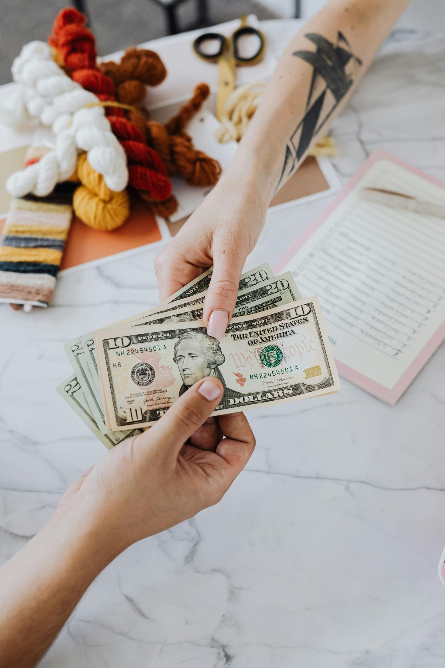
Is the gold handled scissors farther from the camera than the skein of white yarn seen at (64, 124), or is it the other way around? the gold handled scissors
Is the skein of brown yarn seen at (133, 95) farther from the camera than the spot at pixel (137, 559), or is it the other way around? the skein of brown yarn seen at (133, 95)
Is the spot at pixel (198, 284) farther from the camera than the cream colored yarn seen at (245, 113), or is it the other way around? the cream colored yarn seen at (245, 113)
